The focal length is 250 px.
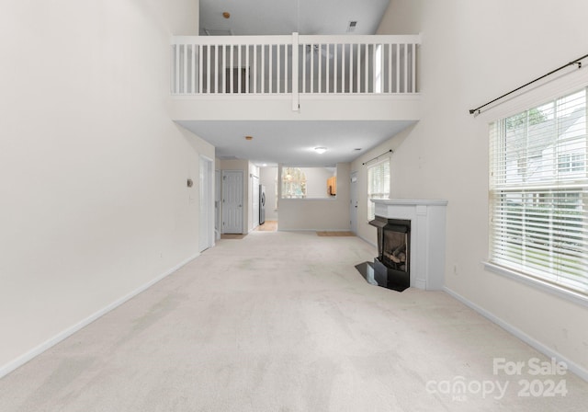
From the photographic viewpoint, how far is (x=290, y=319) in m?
2.29

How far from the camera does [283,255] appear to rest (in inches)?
194

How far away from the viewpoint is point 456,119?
2.79 metres

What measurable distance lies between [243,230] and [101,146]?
18.9 feet

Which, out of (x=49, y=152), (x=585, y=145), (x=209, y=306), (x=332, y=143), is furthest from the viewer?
(x=332, y=143)

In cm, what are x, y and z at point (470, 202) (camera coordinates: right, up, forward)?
(179, 3, 257)

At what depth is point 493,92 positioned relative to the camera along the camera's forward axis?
2246 millimetres

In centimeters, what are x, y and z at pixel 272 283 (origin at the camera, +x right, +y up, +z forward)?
(-28, -100, 327)

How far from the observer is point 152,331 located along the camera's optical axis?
207 centimetres

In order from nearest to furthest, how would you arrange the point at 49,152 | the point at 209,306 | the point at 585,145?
the point at 585,145
the point at 49,152
the point at 209,306

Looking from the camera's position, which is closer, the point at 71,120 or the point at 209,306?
the point at 71,120

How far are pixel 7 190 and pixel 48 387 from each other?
1.21 meters

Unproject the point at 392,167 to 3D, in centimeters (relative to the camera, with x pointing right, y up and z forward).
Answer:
(184, 71, 472)

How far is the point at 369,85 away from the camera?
6.34 meters

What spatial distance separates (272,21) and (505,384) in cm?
653

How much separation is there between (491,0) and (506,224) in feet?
6.55

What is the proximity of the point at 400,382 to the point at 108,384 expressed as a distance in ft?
5.61

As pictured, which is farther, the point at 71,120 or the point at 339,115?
the point at 339,115

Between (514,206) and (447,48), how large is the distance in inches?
78.2

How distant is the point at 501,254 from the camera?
224 cm

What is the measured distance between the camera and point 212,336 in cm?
201

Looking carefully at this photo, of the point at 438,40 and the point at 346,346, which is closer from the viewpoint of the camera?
the point at 346,346

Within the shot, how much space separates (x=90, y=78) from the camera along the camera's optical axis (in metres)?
2.24
